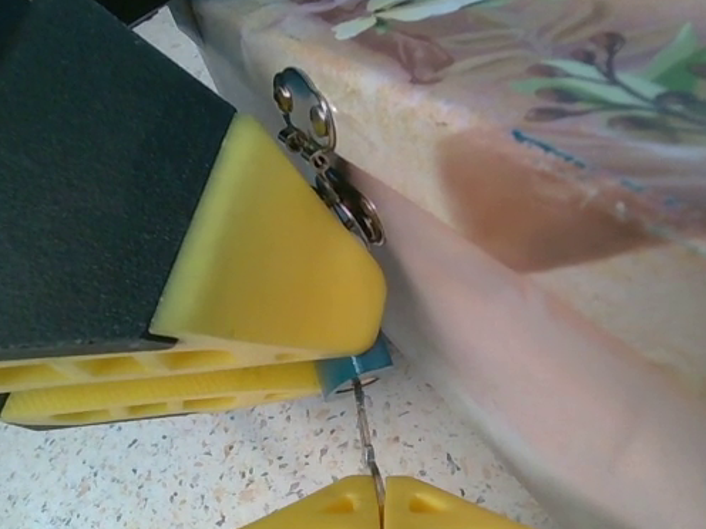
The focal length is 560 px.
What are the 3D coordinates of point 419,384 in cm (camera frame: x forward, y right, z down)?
(18.1, 2.2, 4.0)

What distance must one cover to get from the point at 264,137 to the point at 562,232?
1.96 inches

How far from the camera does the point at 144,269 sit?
0.073m

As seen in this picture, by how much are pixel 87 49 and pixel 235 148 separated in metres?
0.025

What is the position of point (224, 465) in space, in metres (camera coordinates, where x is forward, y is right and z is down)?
(0.192, -0.045, 0.070)

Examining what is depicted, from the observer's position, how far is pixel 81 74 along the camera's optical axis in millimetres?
81

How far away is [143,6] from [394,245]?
3.61 inches

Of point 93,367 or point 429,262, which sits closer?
point 93,367

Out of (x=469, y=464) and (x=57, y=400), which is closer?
(x=57, y=400)

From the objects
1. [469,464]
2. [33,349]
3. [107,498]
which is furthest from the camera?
[107,498]

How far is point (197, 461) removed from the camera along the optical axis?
19.8 cm

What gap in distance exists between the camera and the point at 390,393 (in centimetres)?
18.3

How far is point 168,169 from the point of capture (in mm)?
80

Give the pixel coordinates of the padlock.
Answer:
(365, 367)

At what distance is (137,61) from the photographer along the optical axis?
0.276ft

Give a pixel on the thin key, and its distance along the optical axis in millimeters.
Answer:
(369, 444), 173 millimeters

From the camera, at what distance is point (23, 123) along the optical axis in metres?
0.076

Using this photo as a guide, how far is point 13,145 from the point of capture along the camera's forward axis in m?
0.075
